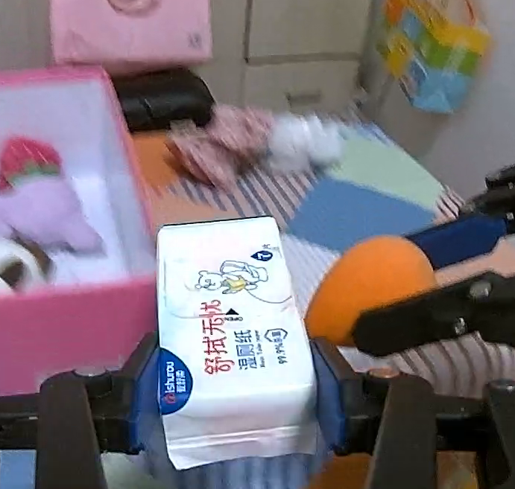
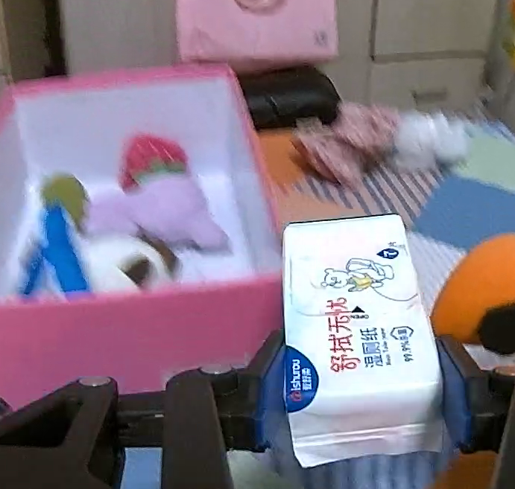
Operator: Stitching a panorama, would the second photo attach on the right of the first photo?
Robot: no
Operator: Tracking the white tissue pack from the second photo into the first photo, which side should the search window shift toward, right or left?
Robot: left
